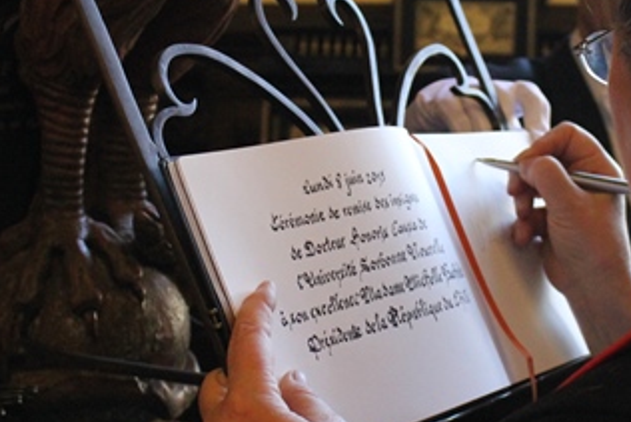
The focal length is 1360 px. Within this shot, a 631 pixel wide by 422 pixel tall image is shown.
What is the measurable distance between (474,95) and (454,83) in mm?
78

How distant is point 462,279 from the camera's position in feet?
3.95

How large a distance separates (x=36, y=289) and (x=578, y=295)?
514 mm

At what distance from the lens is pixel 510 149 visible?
1389 millimetres

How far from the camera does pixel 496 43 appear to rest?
10.5 ft

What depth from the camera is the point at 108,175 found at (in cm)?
141

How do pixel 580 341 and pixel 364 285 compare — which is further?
pixel 580 341

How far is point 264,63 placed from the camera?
3249 millimetres

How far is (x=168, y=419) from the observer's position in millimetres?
1376

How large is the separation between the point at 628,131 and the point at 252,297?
0.95ft

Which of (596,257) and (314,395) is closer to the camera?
(314,395)

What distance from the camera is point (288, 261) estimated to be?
1032mm

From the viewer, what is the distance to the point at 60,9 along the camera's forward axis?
1189mm

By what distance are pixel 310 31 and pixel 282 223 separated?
219 cm

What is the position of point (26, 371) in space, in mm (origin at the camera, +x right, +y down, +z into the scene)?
(-265, 147, 1286)

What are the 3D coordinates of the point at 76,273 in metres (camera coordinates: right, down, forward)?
(-0.22, 0.06, 1.28)

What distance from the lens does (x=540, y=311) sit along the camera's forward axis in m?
1.30

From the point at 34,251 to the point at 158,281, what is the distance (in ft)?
0.39

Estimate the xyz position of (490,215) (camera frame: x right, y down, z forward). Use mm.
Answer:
(166, 4, 1285)

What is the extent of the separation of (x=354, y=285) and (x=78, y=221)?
1.14 feet

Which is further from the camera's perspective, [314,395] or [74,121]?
[74,121]
